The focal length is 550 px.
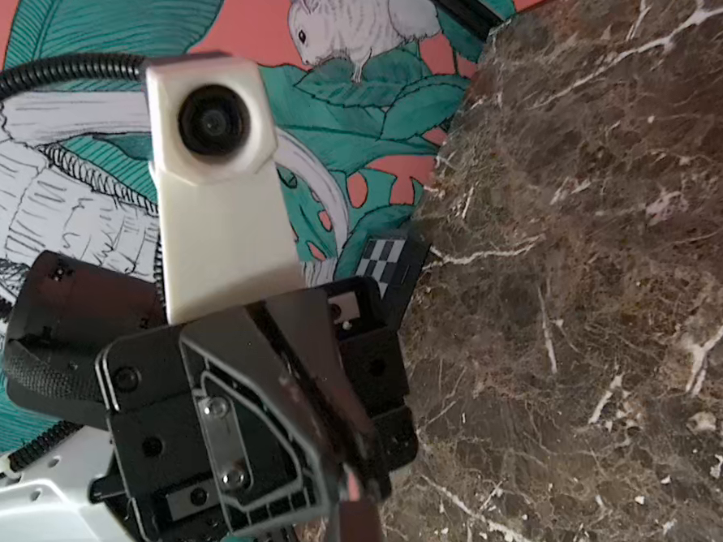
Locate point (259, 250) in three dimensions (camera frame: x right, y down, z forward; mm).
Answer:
(-34, -6, 184)

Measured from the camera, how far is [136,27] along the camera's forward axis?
2.214ft

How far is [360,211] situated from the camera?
80.8 cm

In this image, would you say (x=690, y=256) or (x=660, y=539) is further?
(x=690, y=256)

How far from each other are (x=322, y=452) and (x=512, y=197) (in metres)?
0.515

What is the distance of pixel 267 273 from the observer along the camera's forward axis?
0.185 metres

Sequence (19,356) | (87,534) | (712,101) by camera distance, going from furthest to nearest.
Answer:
(712,101) > (87,534) > (19,356)

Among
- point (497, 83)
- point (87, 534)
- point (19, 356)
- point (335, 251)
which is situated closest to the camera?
point (19, 356)

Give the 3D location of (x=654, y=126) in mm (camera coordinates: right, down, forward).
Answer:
(240, -109, 456)

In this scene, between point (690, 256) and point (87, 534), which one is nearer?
point (87, 534)

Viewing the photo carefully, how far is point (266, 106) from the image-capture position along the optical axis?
0.174 metres

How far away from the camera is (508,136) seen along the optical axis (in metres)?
0.645

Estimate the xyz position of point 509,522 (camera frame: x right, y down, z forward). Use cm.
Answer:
(11.5, 18.4, 41.7)

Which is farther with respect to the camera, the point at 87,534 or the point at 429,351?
the point at 429,351

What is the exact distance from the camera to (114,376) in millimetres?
169

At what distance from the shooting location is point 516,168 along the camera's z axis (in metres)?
0.603

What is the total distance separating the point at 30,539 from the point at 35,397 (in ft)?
0.326

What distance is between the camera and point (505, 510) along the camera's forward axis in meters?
0.426

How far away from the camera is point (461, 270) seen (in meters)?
0.618

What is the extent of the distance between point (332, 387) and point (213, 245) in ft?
0.231

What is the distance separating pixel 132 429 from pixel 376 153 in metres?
0.669

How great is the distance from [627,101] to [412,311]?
313 mm

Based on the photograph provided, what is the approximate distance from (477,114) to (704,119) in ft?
1.128
